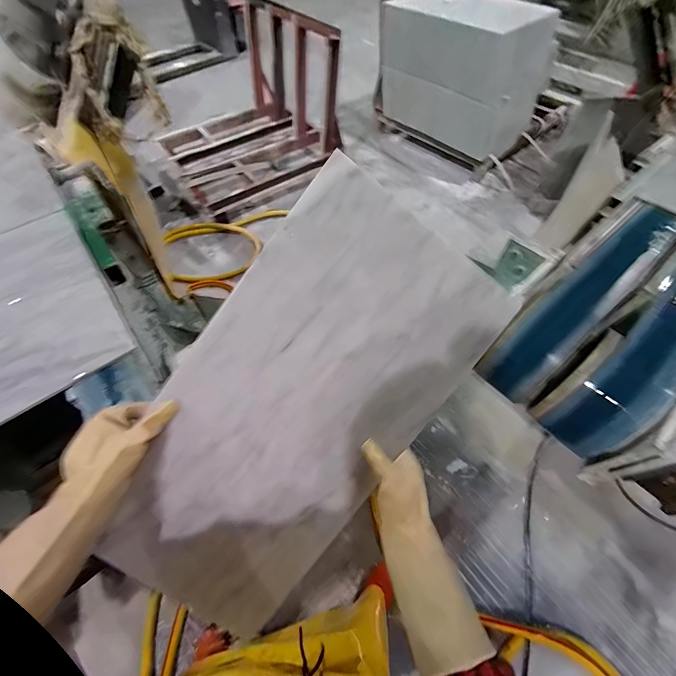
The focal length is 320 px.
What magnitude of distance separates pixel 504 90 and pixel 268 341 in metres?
2.16

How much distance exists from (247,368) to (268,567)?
0.28 m

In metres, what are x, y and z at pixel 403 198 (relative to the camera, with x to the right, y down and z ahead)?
(0.409, -0.868, 2.003)

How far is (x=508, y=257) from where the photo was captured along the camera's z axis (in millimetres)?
905

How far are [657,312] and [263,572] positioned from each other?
2.990ft

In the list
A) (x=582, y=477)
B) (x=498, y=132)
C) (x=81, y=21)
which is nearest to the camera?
(x=582, y=477)

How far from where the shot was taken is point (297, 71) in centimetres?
179.1

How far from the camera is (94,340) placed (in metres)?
0.65

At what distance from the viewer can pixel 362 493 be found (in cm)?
43.5

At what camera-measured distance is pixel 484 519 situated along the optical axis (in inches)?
44.12

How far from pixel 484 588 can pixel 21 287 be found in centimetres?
153.6

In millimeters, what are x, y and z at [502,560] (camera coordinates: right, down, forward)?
(548, 741, 1071)

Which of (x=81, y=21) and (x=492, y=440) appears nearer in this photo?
(x=81, y=21)

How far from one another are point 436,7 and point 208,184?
161.8 cm

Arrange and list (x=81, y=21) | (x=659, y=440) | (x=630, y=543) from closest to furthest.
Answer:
(x=659, y=440) → (x=81, y=21) → (x=630, y=543)

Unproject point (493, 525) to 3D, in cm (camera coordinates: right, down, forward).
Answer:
(53.8, 64.9, 111.2)

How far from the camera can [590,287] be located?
2.386ft

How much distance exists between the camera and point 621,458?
644mm

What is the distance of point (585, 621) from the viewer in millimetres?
971

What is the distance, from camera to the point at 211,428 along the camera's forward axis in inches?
16.35

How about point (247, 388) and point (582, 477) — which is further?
point (582, 477)

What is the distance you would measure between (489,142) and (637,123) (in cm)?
67.1

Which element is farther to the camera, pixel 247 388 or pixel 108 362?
pixel 108 362
